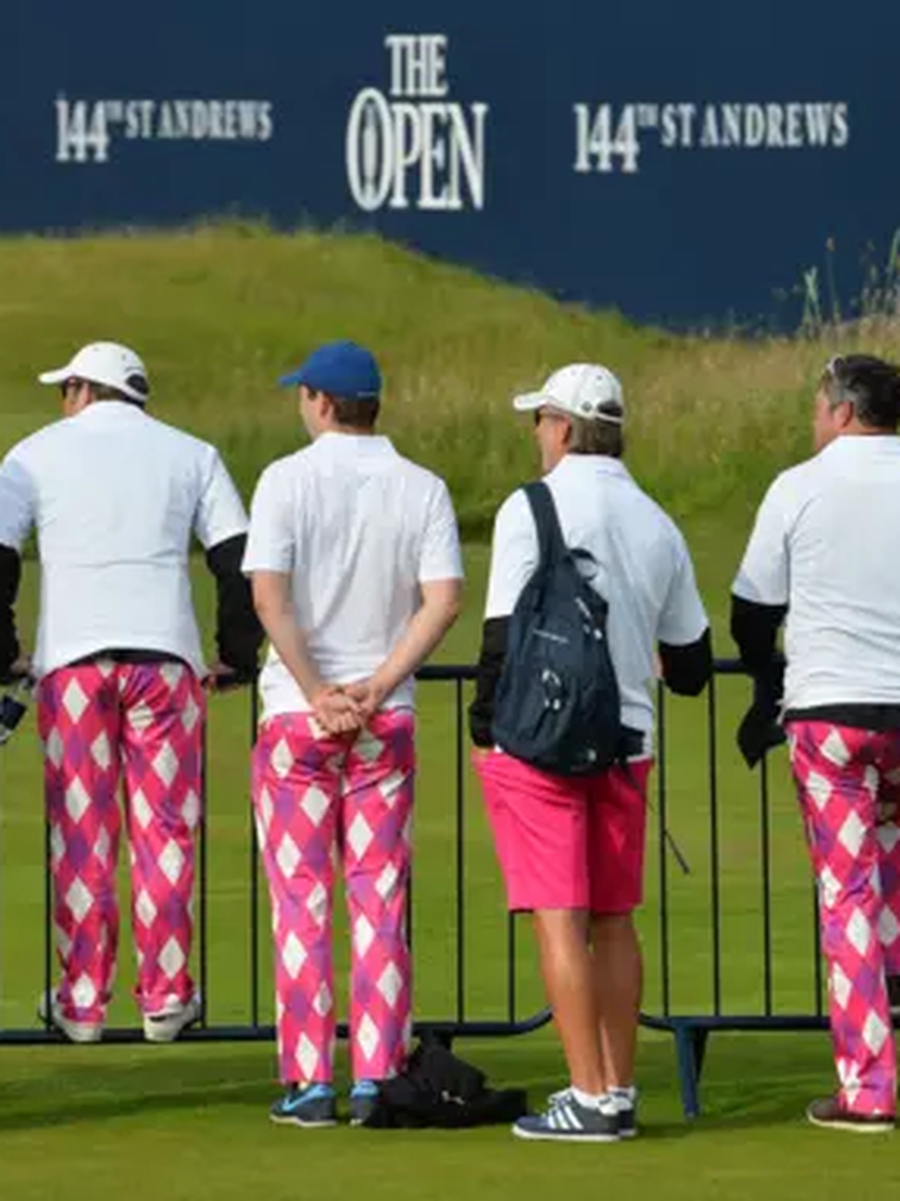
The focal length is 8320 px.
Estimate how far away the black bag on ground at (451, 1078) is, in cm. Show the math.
Endpoints: (366, 1100), (526, 1100)
Actual span ≈ 37.6 cm
Apparent span = 526 - 366 = 160 px
Distance = focal length · actual span / apparent span = 8320 · 37.6 / 160 = 1955.2 cm
